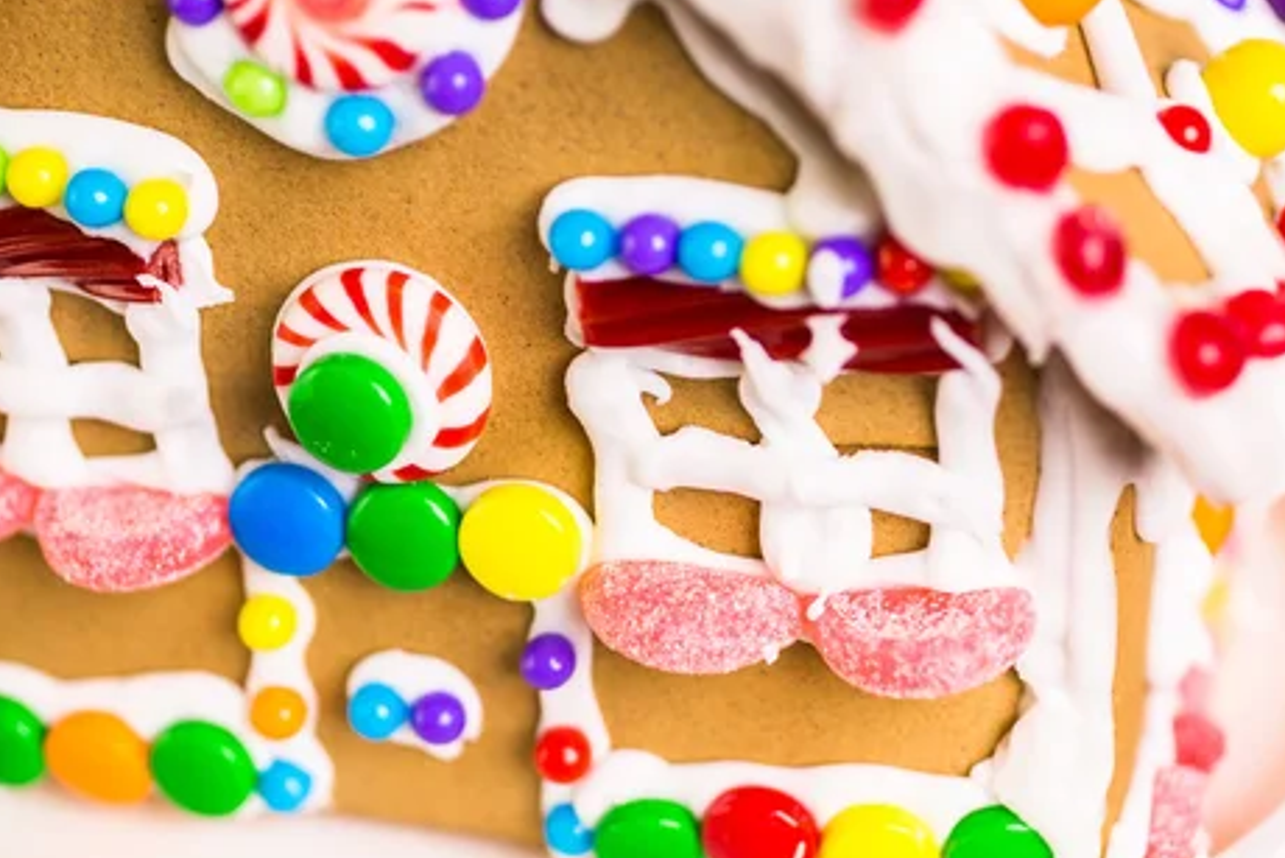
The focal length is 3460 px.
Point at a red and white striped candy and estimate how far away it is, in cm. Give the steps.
Position in the image: (412, 336)
Opposite edges: (311, 278), (484, 429)
Apparent span = √((484 − 311)² + (429 − 278)²) = 230 px
Physical span ≈ 2.6 cm
Depth = focal length × physical span / apparent span = 3460 × 2.6 / 230 = 39.1 cm
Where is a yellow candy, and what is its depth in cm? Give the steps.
Position in the image: (520, 543)
Opposite edges: (462, 521), (582, 563)
Apparent span = √((582 − 462)² + (563 − 521)²) = 127 px
Physical span ≈ 1.4 cm
Depth = focal length × physical span / apparent span = 3460 × 1.4 / 127 = 38.1 cm
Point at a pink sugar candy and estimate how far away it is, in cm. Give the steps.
Position in the image: (688, 616)
Opposite edges: (582, 602), (797, 630)
Apparent span = √((797 − 582)² + (630 − 602)²) = 217 px
Physical span ≈ 2.4 cm
Depth = focal length × physical span / apparent span = 3460 × 2.4 / 217 = 38.3 cm
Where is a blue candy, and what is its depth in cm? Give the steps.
Position in the image: (289, 518)
Opposite edges: (238, 484), (336, 557)
Apparent span = √((336 − 238)² + (557 − 484)²) = 122 px
Physical span ≈ 1.4 cm
Depth = focal length × physical span / apparent span = 3460 × 1.4 / 122 = 39.7 cm
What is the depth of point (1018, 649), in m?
0.38
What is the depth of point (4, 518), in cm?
40.8
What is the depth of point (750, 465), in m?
0.38
